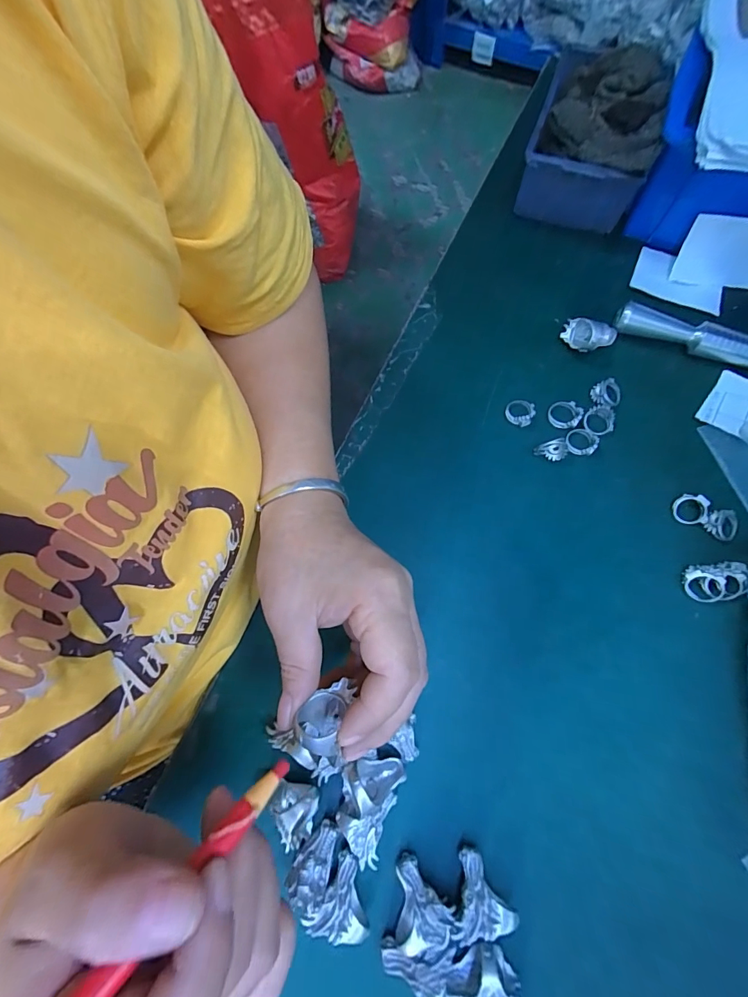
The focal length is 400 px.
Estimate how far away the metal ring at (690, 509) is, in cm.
28.4
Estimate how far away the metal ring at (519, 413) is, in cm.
30.9
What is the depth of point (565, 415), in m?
0.30
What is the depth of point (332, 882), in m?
0.21
